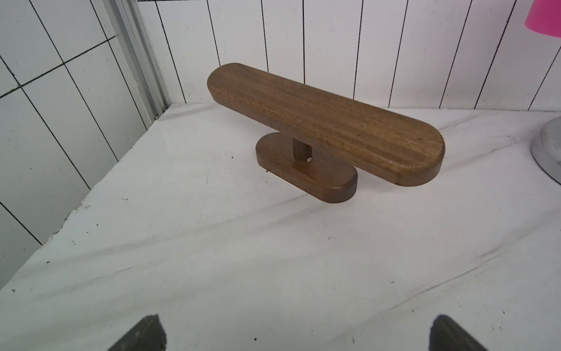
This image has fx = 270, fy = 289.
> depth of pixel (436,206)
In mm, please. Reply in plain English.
The camera is separated from pixel (436,206) by 251 millimeters.
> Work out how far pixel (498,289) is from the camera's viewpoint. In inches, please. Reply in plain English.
Pixel (498,289) has a depth from the camera of 7.6 inches.
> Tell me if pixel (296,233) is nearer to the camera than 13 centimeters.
No
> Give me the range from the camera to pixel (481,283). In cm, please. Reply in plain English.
The distance between the lens and pixel (481,283) is 19.7 centimeters.
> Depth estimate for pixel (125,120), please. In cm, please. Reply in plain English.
Measured from the camera, pixel (125,120) is 43.7 centimeters away.
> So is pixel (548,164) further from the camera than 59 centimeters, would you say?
No
